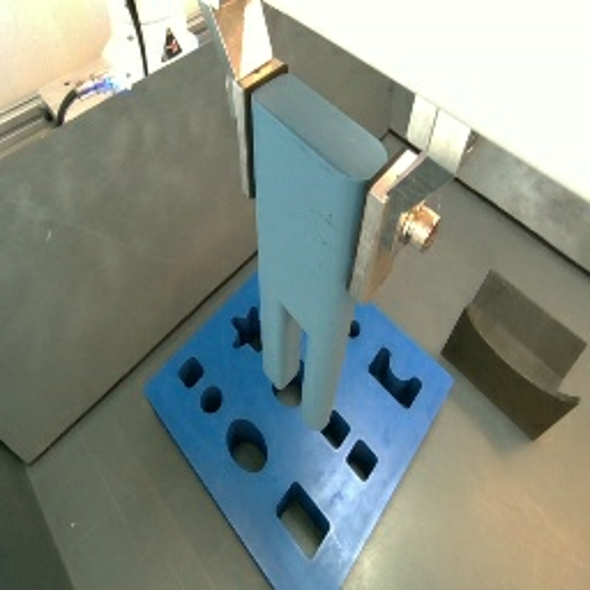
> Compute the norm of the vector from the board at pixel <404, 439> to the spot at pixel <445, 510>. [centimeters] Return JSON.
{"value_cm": 8.0}
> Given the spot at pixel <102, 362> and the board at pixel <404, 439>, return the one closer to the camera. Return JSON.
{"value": "board at pixel <404, 439>"}
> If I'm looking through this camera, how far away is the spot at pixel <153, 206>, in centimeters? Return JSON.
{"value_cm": 42.5}
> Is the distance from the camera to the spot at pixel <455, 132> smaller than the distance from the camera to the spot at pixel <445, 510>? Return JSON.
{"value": true}
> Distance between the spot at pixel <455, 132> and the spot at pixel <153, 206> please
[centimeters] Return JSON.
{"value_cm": 39.6}
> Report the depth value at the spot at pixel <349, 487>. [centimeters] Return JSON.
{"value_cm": 33.1}
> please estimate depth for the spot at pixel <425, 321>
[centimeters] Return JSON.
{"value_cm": 47.6}
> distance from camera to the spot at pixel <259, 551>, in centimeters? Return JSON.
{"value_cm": 30.5}
